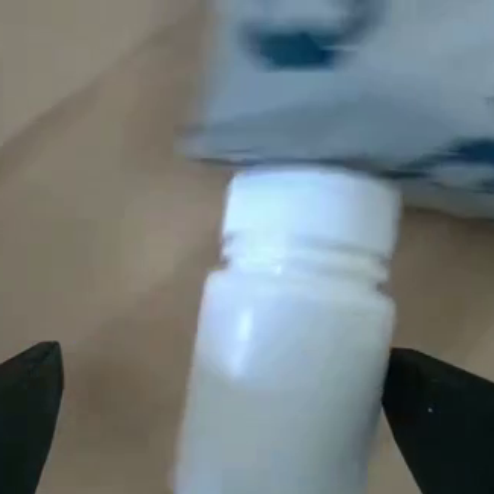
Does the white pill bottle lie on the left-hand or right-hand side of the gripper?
right
